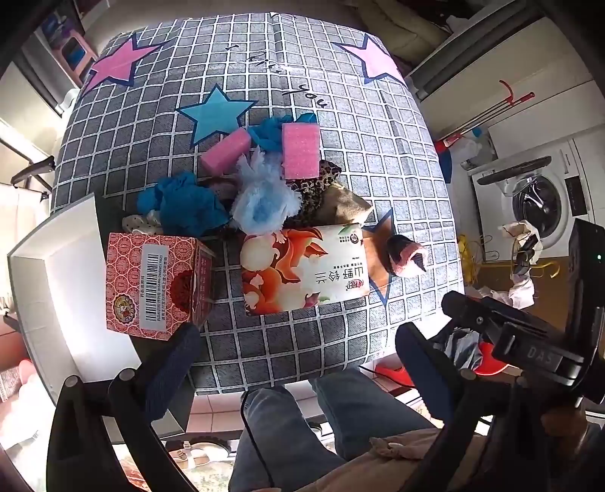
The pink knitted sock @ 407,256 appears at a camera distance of 29.9 cm.
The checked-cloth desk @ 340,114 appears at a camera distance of 35.4 cm.
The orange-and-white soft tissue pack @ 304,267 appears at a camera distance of 25.5 cm.
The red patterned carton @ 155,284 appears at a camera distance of 14.2 cm.
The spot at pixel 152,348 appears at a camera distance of 20.9 cm.
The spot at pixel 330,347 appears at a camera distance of 31.8 cm.
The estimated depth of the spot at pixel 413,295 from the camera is 36.1 cm.
